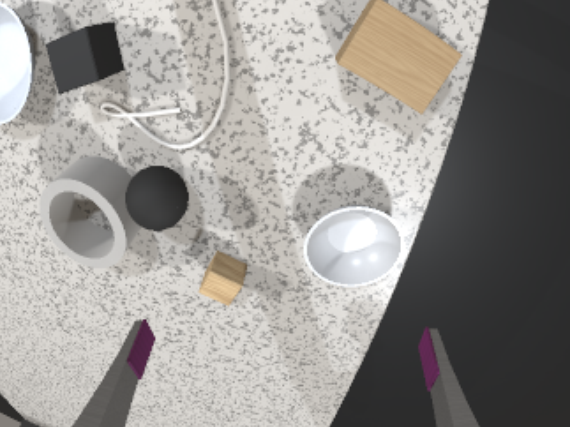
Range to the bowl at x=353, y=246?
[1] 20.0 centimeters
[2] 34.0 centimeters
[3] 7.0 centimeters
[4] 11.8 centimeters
[2] 34.0 centimeters
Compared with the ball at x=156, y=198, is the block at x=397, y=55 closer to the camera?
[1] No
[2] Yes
[2] Yes
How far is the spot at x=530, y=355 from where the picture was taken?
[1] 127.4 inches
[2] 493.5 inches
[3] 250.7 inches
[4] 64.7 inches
[4] 64.7 inches
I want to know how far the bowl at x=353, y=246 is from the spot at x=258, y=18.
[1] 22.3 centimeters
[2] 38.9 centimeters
[1] 22.3 centimeters
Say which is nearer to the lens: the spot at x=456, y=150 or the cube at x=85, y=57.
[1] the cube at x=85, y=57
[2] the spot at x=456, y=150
[1] the cube at x=85, y=57
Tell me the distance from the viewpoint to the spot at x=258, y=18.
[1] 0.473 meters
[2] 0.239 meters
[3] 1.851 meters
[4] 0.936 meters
[2] 0.239 meters
